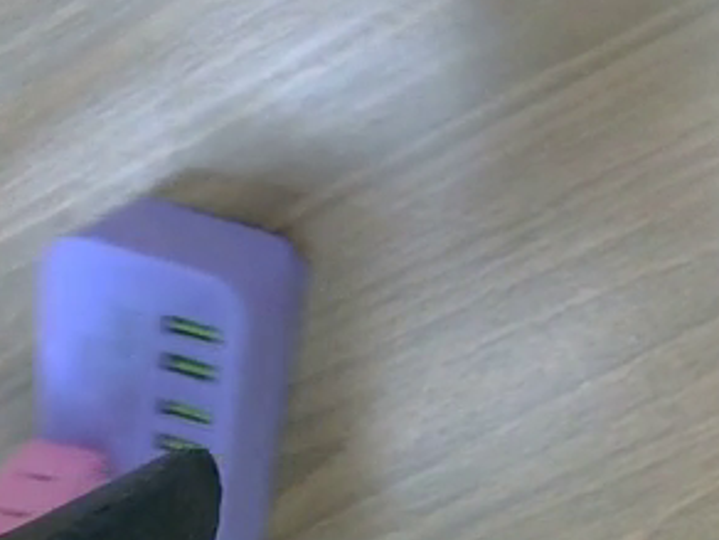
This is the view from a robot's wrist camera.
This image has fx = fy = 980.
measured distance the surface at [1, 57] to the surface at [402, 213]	0.10 m
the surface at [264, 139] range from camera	0.24 m
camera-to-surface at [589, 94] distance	0.22 m
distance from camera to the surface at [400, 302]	0.25 m
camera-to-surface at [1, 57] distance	0.25 m
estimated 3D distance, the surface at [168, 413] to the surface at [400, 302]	0.06 m
